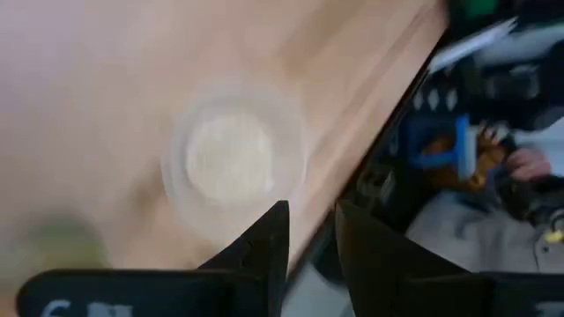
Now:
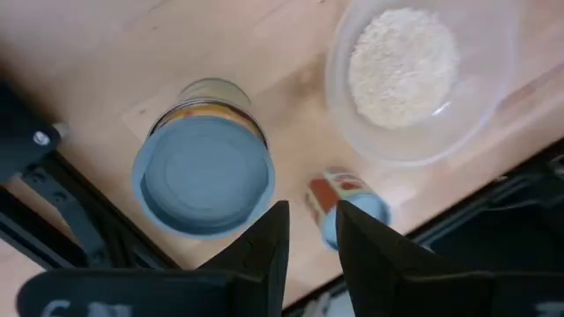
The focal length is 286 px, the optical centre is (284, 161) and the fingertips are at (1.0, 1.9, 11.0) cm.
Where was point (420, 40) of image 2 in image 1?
[237, 135]
